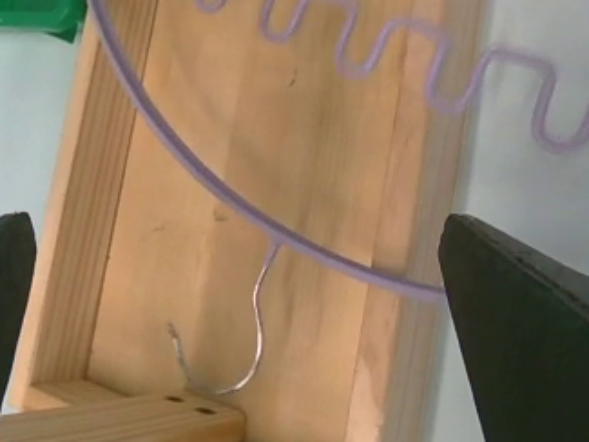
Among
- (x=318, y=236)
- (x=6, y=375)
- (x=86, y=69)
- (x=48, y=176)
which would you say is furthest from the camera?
(x=48, y=176)

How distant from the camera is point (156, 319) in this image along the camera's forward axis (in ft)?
1.457

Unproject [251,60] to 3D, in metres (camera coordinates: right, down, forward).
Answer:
(-0.027, -0.099, 0.427)

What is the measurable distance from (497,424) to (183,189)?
1.110ft

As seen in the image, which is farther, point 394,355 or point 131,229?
point 131,229

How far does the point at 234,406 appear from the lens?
0.410m

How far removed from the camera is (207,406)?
40.4cm

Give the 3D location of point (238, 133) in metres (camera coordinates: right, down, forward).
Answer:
(-0.034, -0.054, 0.427)

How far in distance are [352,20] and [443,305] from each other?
160mm

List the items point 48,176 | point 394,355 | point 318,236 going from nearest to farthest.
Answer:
1. point 394,355
2. point 318,236
3. point 48,176

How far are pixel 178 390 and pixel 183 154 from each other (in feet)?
0.462

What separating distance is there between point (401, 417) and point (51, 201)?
244 mm

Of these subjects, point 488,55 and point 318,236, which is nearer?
point 488,55

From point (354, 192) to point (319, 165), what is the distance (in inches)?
1.04

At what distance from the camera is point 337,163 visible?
1.281 ft

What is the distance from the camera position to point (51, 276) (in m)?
0.432

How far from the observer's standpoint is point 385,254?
322 mm

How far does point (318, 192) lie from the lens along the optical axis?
1.298ft

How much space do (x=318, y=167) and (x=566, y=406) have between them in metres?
0.304

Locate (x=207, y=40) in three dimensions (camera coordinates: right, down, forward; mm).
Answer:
(-56, -116, 446)

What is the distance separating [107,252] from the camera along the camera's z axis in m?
0.465

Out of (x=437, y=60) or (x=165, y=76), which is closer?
(x=437, y=60)

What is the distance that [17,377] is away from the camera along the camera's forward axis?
434mm
